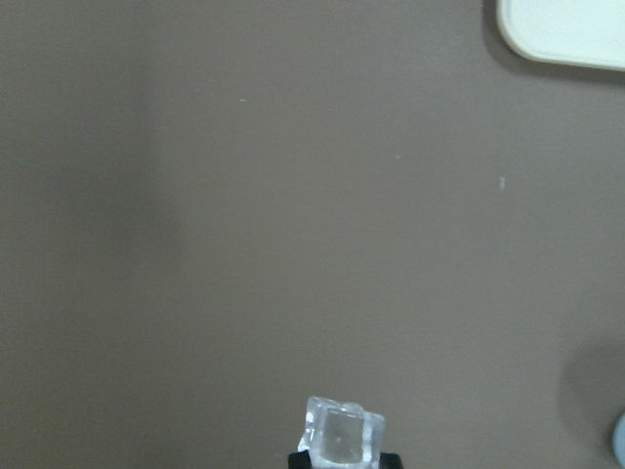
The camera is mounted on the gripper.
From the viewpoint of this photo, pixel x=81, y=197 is 282 mm away.
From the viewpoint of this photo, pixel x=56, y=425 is 278 mm away.
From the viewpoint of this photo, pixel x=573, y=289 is 335 mm away.
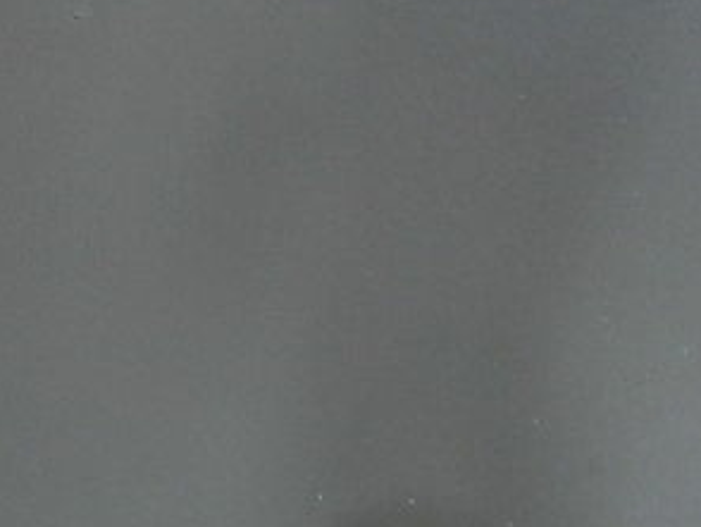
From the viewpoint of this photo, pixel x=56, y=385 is 394 mm away.
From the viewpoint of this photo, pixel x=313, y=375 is 378 mm away.
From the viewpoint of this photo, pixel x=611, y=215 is 357 mm away.
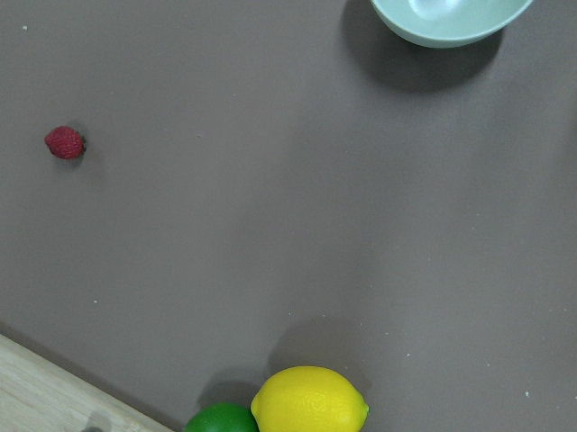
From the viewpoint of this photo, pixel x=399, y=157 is 361 mm away.
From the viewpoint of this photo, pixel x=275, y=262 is 377 mm away.
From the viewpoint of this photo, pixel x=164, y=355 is 392 mm away.
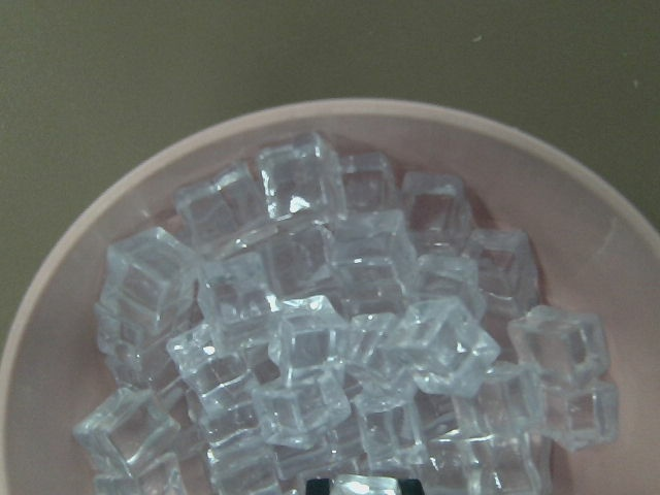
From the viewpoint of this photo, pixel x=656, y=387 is 162 mm away.
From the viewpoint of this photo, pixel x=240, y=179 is 142 mm away.
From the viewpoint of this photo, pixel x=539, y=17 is 200 mm away.
